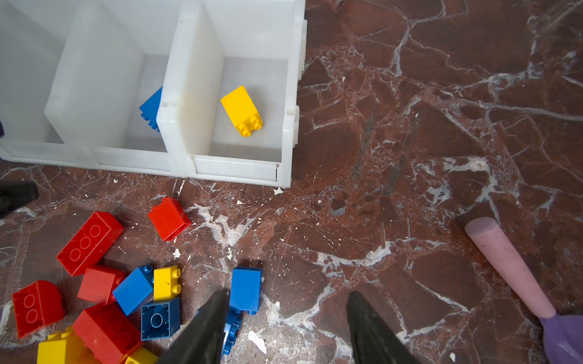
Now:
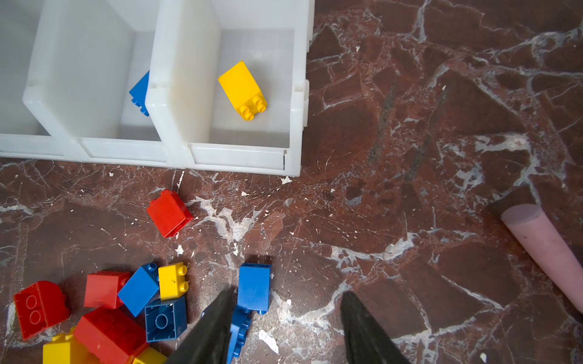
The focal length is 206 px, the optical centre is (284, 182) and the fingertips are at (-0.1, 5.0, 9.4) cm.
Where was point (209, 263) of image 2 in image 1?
[204, 266]
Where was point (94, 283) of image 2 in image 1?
[92, 282]
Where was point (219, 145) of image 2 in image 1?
[219, 158]
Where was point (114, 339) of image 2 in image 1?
[111, 336]
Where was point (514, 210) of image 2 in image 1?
[475, 222]
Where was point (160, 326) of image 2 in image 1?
[154, 325]
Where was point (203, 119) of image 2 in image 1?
[205, 133]
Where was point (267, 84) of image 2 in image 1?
[263, 106]
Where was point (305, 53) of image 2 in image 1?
[297, 81]
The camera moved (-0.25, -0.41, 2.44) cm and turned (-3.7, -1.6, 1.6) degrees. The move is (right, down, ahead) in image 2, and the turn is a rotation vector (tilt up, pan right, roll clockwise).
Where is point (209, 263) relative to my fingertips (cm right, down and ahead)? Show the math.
In image 1: (204, 266)
Lens distortion: small
Without the rotation = (204, 266) rotated by (3.7, 1.6, -1.6) degrees = (214, 252)
Shift in y = 252 - 263 = -11 px
Pixels from centre = 252 - 182 = 70 px
Depth = (focal length · move down - pixels from centre · move ahead) / shift = (206 · (-0.41) - 70 · 2.44) / (-11) = (-84.46 - 170.8) / (-11) = -255.26 / (-11) = 23.2 cm
Right of the camera ≈ -8.4 cm
Down from the camera ≈ 8.5 cm
From the fingertips = (right, down, depth) - fingertips = (-8.4, 8.5, 23.2) - (-0.1, 5.0, 9.4) = (-8.3, 3.5, 13.8) cm
Between the fingers? no
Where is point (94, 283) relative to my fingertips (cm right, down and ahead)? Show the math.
In image 1: (92, 282)
Lens distortion: small
Without the rotation = (92, 282) rotated by (3.7, 1.6, -1.6) degrees = (110, 269)
Shift in x = 110 - 94 = 16 px
Pixels from centre = 110 - 284 = -174 px
Depth = (focal length · move right - pixels from centre · move ahead) / shift = (206 · (-0.25) - (-174) · 2.44) / 16 = (-51.5 - (-424.56)) / 16 = 373.06 / 16 = 23.3 cm
Right of the camera ≈ -21.5 cm
Down from the camera ≈ 10.7 cm
From the fingertips = (right, down, depth) - fingertips = (-21.5, 10.7, 23.3) - (-0.1, 5.0, 9.4) = (-21.4, 5.7, 13.9) cm
Between the fingers? no
